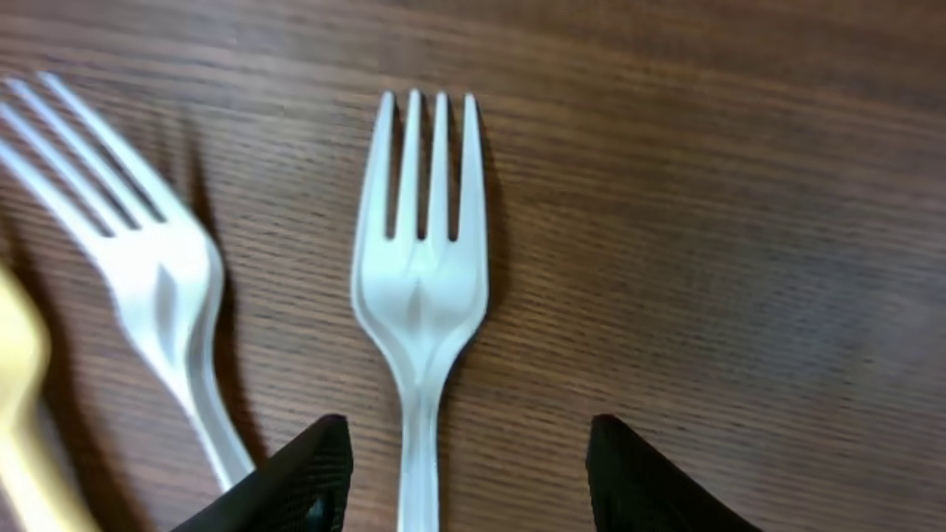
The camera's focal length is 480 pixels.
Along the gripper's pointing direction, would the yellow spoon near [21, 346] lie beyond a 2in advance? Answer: no
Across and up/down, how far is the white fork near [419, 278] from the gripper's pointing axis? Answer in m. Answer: The gripper should go 0.010m left and 0.027m up.
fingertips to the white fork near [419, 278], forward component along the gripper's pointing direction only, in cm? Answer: 1.6cm more.
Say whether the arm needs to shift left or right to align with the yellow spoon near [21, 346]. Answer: The answer is left.
